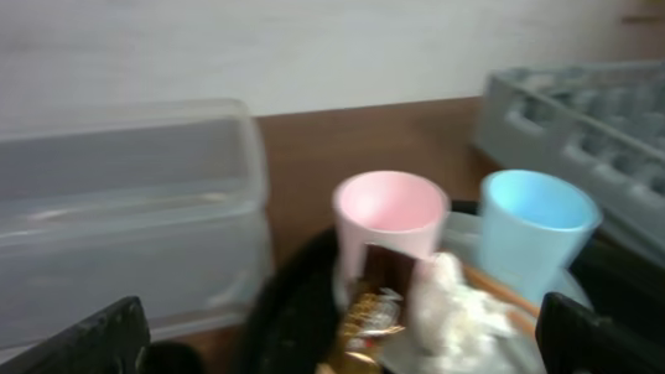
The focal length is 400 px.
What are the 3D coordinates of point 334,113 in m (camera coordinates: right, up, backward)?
(0.004, 0.119, -0.647)

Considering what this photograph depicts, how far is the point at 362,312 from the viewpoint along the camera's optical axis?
24.0 centimetres

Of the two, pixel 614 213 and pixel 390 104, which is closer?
pixel 614 213

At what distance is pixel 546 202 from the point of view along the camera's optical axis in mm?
316

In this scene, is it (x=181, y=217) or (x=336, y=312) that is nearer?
(x=181, y=217)

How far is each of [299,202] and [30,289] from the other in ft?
0.796

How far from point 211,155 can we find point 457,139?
350 millimetres

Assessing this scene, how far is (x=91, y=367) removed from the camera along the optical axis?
78 mm

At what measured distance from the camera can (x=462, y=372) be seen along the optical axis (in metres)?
0.270

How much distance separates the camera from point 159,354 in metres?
0.238

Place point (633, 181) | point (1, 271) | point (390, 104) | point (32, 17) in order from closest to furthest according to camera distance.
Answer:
point (1, 271)
point (633, 181)
point (32, 17)
point (390, 104)

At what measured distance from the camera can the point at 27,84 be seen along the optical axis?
513mm

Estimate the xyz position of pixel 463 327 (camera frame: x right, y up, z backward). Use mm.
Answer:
(94, -100, -286)

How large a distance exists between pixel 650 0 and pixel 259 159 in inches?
34.54

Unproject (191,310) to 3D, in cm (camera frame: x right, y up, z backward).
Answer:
(-10.5, -9.2, -30.5)

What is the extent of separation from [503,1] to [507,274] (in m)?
0.540

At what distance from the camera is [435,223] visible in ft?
0.847

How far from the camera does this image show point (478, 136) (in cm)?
56.3

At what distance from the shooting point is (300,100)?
0.636 metres

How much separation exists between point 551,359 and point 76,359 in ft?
0.316

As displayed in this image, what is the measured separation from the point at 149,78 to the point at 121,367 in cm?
54.1

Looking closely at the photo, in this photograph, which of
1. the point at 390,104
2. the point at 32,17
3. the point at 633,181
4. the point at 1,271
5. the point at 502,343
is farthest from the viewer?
the point at 390,104
